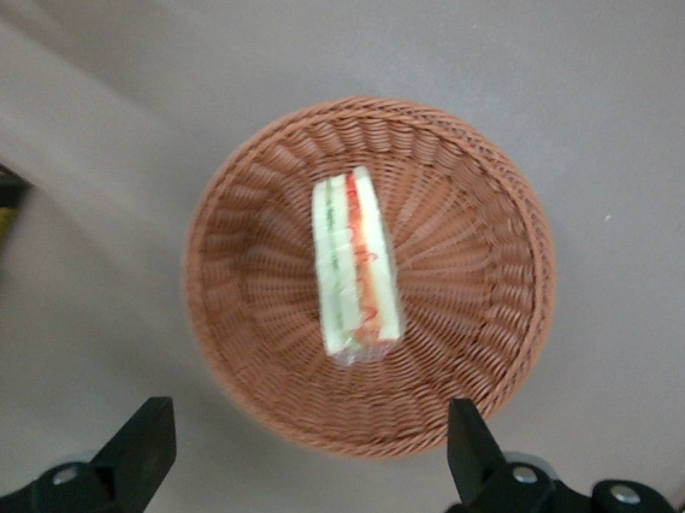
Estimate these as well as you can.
<question>closer one? the round reddish-brown basket near (x=467, y=190) / the sandwich near (x=353, y=271)
(1) the round reddish-brown basket (2) the sandwich</question>
<answer>(2)</answer>
<question>What's the minimum gripper opening that fits around the sandwich near (x=353, y=271)?
(1) 54 mm (2) 93 mm</question>
<answer>(1)</answer>
<question>Determine the distance from the sandwich near (x=353, y=271) to the round reddish-brown basket near (x=467, y=190).
(1) 137 mm (2) 68 mm (3) 33 mm (4) 17 mm</question>
<answer>(1)</answer>
